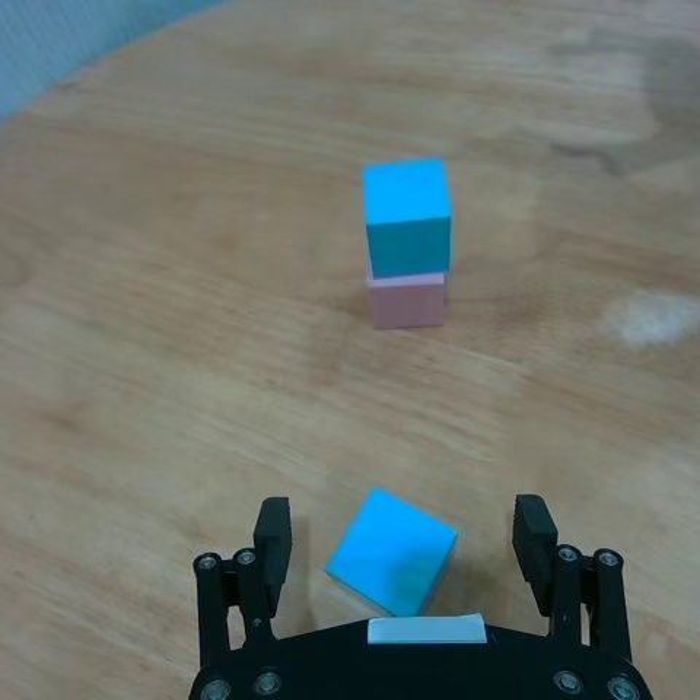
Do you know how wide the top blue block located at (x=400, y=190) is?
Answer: 3.0 cm
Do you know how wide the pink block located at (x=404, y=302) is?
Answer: 3.0 cm
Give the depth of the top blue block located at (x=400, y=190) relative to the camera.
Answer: 20.5 cm
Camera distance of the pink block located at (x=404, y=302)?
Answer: 23.0 cm
